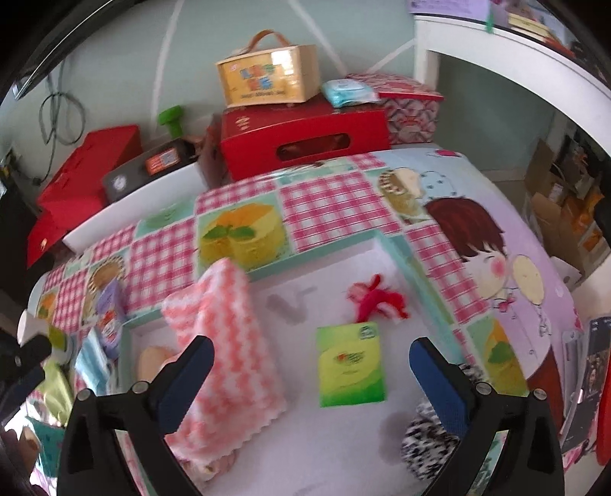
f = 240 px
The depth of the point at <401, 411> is 15.1 cm.
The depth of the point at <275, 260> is 24.6 cm.
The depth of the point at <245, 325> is 17.6 cm.
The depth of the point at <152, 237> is 28.9 cm.
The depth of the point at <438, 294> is 20.4 cm.
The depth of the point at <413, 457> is 11.4 cm.
